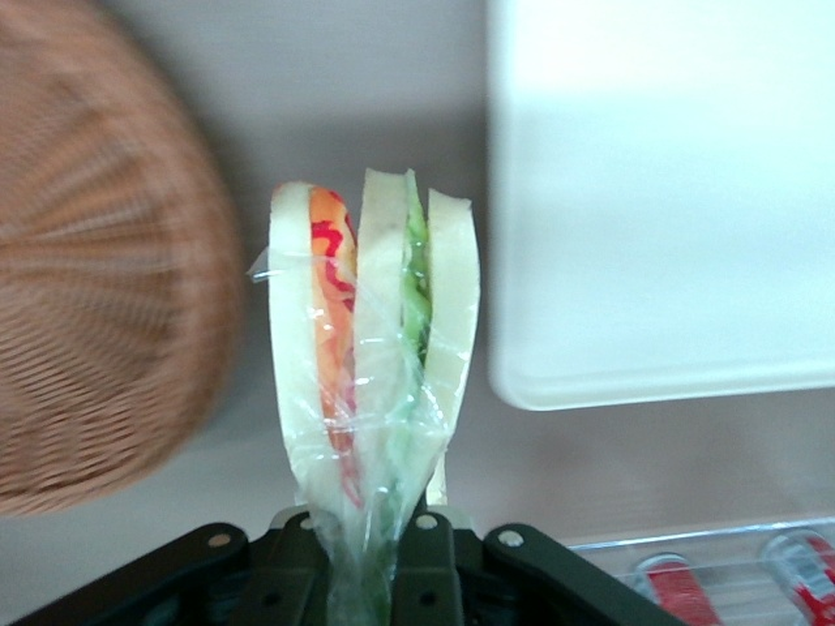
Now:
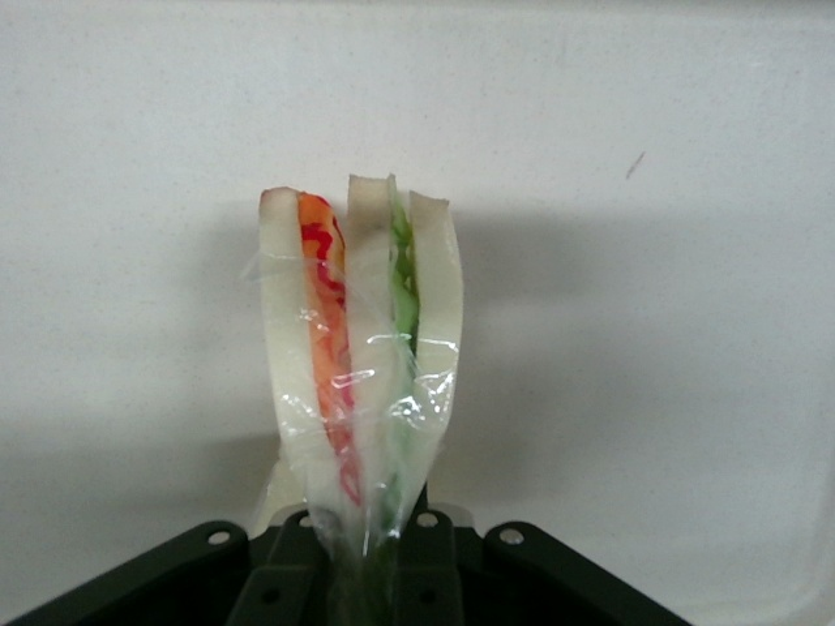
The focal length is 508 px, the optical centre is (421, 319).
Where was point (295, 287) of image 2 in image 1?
moved
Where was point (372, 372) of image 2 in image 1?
moved
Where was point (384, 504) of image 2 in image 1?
moved
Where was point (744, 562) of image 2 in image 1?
out of view
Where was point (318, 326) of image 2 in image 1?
moved
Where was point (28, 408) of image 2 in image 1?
[598, 202]
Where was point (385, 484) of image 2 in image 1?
moved
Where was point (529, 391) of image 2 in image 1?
out of view
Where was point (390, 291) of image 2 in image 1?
moved
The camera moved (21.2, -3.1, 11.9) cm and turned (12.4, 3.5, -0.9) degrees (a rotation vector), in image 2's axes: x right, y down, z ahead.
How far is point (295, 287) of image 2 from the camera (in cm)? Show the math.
Same point in image 1: it moved, so can't triangulate
Depth by eye ~ 11.1 cm
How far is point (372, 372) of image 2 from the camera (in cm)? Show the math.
Same point in image 1: it moved, so can't triangulate
Depth by eye ~ 10.7 cm
